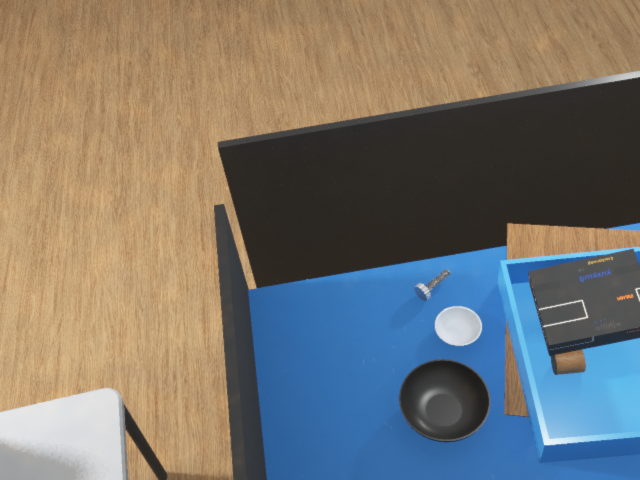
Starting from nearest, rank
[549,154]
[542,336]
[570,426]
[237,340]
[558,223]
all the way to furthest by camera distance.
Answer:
1. [237,340]
2. [570,426]
3. [542,336]
4. [549,154]
5. [558,223]

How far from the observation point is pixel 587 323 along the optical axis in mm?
1472

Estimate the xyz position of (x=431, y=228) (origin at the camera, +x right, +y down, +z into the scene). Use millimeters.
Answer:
(297, -31, 2145)

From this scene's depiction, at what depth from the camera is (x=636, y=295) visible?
1.473 m

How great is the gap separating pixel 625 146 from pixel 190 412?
137.2 cm

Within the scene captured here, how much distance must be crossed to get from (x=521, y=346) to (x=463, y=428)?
0.187m

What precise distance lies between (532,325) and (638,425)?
27.2cm

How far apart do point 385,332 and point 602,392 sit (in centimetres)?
42.9

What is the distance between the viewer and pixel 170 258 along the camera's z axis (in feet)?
8.722

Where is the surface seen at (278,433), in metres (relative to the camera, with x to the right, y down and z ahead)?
(-0.079, 0.367, 1.530)

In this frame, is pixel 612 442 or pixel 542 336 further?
pixel 542 336

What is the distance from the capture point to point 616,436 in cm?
138.1

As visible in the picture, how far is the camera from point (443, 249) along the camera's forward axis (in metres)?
2.223

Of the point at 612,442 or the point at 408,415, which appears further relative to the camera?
the point at 408,415

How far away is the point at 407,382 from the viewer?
1529 millimetres

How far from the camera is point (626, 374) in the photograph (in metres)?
1.530

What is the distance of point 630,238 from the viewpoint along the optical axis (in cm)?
173.0
